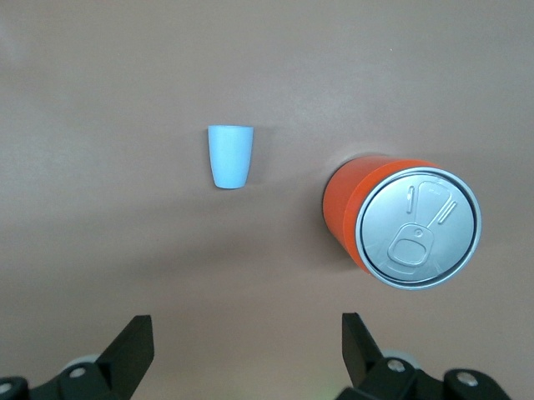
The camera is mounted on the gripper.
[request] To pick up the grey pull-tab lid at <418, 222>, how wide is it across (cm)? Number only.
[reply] 16.3
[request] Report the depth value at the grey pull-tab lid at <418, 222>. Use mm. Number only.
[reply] 418
